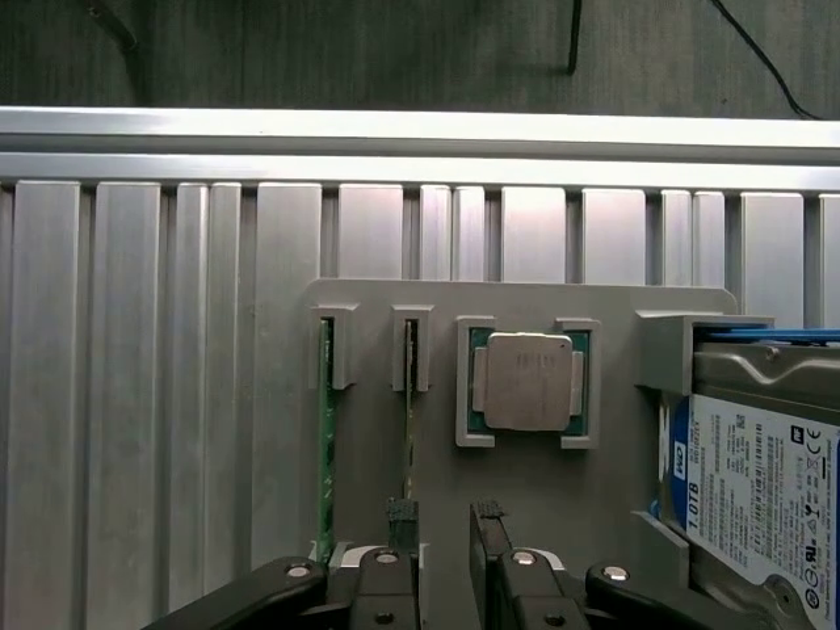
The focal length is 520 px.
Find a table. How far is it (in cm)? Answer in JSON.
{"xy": [133, 395], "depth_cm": 25.0}
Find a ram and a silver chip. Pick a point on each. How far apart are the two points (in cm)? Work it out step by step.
Ram: at (410, 435), depth ≈ 22.5 cm
Silver chip: at (528, 381), depth ≈ 23.0 cm
Gap in the image plane ≈ 5.7 cm
Depth gap = 23.0 - 22.5 = 0.5 cm
Straight-line distance = √(gap in the image plane² + depth gap²) = √(5.7² + 0.5²) = 5.7 cm
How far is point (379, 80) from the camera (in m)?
1.112
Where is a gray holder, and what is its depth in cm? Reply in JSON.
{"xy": [525, 499], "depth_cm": 24.3}
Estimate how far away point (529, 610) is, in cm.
8.7
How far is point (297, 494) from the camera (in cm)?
24.7
